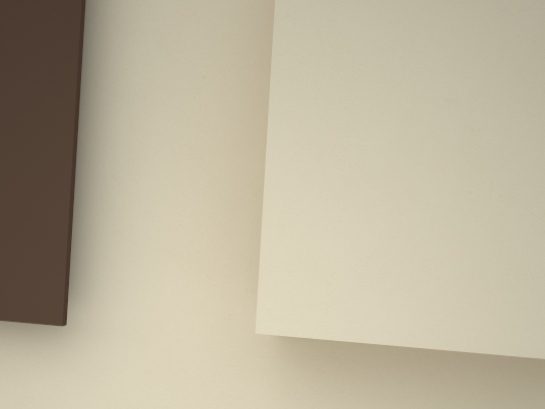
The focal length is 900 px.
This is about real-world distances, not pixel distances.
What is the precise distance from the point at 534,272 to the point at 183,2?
144 cm

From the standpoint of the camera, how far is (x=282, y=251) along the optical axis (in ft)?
8.88

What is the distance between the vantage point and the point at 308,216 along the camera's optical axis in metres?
2.70

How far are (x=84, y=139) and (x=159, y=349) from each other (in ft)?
2.54

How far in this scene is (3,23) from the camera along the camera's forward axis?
3023 mm

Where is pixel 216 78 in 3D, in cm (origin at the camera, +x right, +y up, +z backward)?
(-19, 42, -304)

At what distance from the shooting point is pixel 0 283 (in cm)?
300

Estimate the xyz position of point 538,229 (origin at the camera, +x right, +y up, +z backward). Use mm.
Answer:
(748, -72, -2594)

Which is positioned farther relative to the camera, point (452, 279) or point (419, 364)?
point (419, 364)

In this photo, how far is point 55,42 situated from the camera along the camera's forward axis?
9.82 feet

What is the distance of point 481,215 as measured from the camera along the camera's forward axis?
262 cm

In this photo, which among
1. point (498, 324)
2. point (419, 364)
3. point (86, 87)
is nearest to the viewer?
point (498, 324)

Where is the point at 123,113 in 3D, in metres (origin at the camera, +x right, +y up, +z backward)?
(-0.52, 0.32, -3.08)

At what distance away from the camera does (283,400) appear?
2.97m

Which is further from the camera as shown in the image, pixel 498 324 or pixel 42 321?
pixel 42 321

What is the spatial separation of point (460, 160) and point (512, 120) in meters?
0.18

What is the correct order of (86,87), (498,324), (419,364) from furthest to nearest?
(86,87) → (419,364) → (498,324)

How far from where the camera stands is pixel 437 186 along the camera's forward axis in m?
2.64

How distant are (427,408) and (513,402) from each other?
0.26 metres

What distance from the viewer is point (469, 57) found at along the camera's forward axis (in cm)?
264

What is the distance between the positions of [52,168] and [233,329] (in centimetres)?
81

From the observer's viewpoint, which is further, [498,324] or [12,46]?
[12,46]

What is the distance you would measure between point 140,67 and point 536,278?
1461mm
